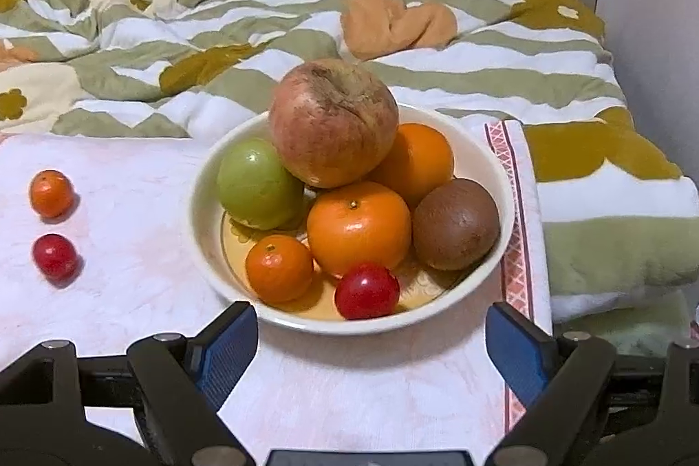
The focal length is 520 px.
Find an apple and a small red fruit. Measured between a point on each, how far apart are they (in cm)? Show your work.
Apple: pixel (331, 115), depth ≈ 25.2 cm
Small red fruit: pixel (366, 292), depth ≈ 24.8 cm
Offset across the image ≈ 8.8 cm
Depth offset = 25.2 - 24.8 = 0.4 cm
Total distance = √(offset across the image² + depth offset²) = √(8.8² + 0.4²) = 8.8 cm
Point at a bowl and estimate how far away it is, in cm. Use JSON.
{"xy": [477, 162], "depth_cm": 33.7}
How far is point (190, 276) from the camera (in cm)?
30.2
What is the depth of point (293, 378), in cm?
25.4
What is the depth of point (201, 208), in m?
0.307
